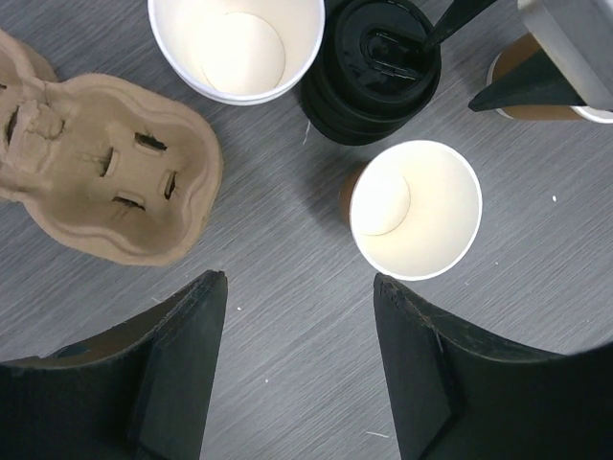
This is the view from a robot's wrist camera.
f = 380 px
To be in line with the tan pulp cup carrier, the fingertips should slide 129 mm to the left.
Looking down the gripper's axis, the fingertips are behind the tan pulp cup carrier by 118 mm.
